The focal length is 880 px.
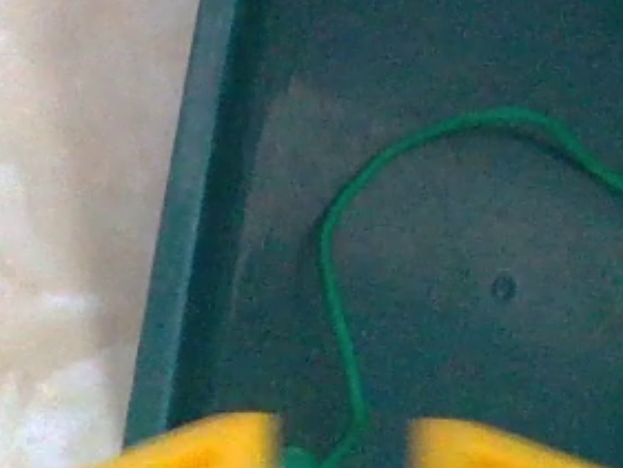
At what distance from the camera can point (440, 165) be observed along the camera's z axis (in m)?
0.211

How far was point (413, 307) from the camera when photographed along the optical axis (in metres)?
0.207

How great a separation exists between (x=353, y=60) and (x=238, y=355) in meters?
0.074

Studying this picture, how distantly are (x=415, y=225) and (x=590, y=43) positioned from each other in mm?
69

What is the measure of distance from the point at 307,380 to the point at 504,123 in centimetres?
7.9

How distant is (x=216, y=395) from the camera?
0.195 metres

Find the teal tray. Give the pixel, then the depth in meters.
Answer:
(209, 114), 0.138 meters

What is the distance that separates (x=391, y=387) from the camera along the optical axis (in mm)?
204

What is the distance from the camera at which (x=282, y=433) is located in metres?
0.197

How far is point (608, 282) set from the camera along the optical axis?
0.216 meters

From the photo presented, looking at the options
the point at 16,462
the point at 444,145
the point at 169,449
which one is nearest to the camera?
the point at 169,449

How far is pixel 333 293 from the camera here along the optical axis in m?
0.201

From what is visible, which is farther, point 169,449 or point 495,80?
point 495,80

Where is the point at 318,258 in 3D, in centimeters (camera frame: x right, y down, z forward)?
(0.2, 0.5, 20.3)

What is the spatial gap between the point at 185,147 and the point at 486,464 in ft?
0.245

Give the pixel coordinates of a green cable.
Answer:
(530, 120)

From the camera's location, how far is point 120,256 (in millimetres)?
198

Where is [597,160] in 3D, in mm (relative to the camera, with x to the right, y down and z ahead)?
(73, -19, 219)

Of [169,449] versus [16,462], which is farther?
[16,462]
